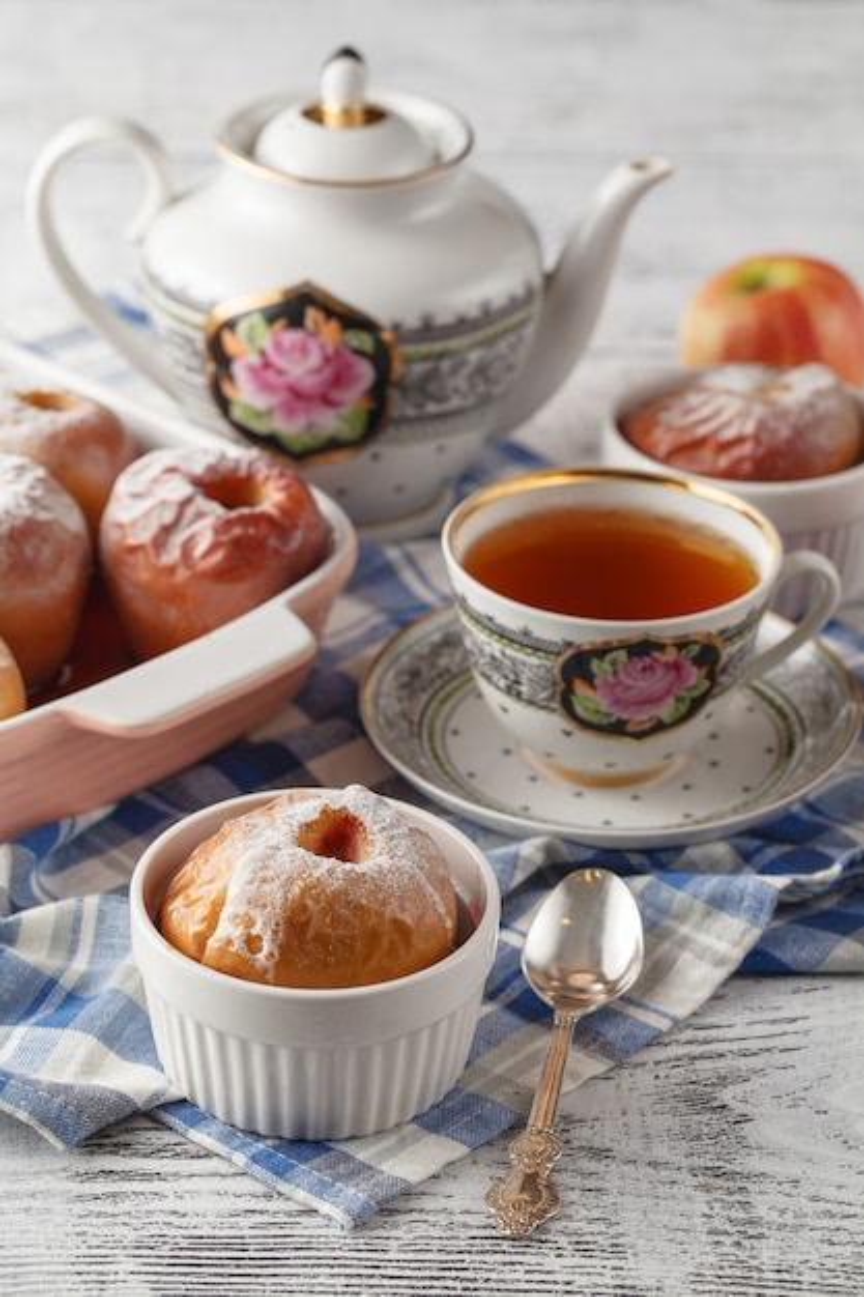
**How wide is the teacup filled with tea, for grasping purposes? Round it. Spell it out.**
nine centimetres

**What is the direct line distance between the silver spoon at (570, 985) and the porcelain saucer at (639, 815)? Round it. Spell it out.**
ten centimetres

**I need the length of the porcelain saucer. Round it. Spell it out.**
fifteen centimetres

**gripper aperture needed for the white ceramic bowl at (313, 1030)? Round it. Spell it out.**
nine centimetres

